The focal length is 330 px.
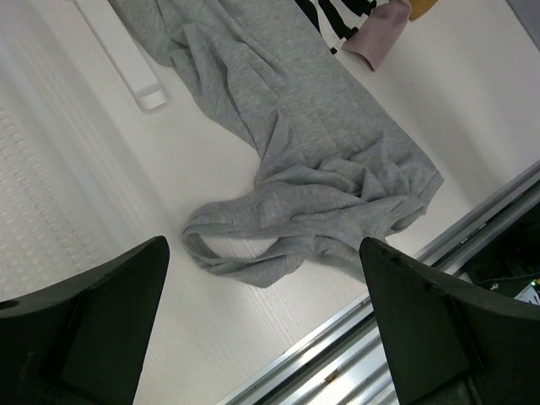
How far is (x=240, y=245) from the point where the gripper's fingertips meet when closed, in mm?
220

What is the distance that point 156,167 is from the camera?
36.0cm

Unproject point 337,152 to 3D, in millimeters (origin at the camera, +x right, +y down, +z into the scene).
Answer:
(80, -64, 396)

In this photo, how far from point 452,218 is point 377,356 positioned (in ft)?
0.663

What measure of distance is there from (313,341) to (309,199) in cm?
15.8

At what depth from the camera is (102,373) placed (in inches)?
3.65

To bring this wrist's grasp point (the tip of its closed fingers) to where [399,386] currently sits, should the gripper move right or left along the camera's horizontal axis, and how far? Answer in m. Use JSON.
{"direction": "right", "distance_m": 0.046}

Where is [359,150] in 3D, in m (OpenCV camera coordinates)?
(0.106, -0.066, 0.395)

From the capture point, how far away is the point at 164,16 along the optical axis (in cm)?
37.4

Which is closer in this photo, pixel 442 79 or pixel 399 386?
pixel 399 386

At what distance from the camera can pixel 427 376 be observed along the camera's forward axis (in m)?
0.092

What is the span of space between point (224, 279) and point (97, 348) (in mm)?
269

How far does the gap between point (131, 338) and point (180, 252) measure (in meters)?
0.244

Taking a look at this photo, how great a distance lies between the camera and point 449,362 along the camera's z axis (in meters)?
0.081

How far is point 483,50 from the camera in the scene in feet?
1.603

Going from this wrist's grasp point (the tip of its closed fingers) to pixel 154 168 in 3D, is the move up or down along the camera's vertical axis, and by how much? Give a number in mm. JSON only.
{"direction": "up", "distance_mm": 60}

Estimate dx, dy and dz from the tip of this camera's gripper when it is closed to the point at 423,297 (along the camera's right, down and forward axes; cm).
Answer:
(4.6, 0.7, -5.5)

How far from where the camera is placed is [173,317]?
338 mm

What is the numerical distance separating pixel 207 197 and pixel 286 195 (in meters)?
0.088

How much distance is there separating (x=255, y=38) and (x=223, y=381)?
0.372 meters

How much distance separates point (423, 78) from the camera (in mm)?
455

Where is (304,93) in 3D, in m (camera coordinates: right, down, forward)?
(0.039, -0.132, 0.384)

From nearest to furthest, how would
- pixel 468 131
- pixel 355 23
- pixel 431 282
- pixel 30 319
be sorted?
1. pixel 30 319
2. pixel 431 282
3. pixel 355 23
4. pixel 468 131

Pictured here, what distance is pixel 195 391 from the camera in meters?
0.331

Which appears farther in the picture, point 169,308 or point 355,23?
point 355,23

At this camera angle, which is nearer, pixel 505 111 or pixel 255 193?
pixel 255 193

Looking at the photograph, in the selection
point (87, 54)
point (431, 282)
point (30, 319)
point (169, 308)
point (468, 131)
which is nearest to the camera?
point (30, 319)
